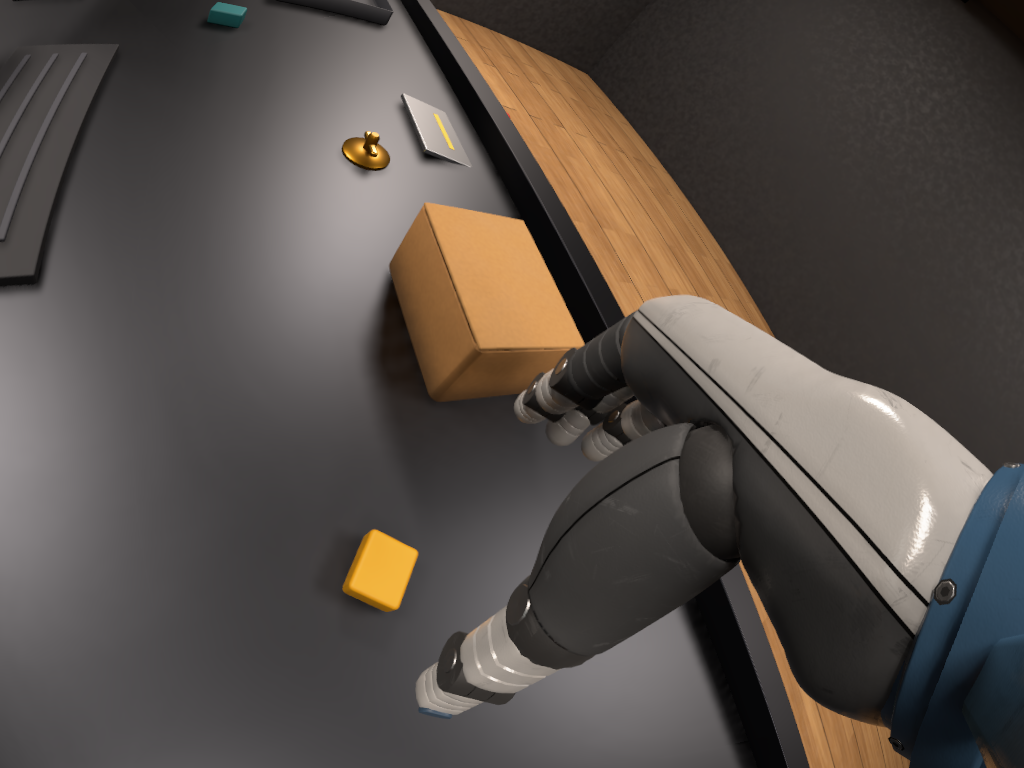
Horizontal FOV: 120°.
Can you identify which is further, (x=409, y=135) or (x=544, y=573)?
(x=409, y=135)

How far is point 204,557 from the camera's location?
0.272 metres

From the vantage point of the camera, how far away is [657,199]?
3.830 meters

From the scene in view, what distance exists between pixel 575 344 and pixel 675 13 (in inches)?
224.07

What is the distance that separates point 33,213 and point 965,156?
4.680m

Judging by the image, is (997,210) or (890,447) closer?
(890,447)

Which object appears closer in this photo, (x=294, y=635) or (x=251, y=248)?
(x=294, y=635)

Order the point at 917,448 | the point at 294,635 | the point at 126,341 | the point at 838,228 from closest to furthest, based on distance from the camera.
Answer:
1. the point at 917,448
2. the point at 294,635
3. the point at 126,341
4. the point at 838,228

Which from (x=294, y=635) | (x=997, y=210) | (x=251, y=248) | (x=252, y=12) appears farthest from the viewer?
(x=997, y=210)

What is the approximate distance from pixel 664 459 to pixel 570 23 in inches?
231.91

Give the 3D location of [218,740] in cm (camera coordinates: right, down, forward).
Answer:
(-18.8, 22.8, 21.3)

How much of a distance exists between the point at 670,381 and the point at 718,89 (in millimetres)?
5168

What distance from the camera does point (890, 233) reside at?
115.23 inches

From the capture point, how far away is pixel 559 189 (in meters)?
2.856

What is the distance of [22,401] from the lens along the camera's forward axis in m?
0.229

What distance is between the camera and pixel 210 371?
33.7cm

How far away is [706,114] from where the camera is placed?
4065 mm

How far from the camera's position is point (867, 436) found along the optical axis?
0.069 meters

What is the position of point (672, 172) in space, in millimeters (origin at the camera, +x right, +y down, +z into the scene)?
(1635, -2154, 4473)

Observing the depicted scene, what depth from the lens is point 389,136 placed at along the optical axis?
62.4 cm

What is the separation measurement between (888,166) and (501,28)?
3.971 meters

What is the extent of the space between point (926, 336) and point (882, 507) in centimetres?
416.8

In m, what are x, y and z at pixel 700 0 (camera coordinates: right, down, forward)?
(2.013, -4.094, 3.809)
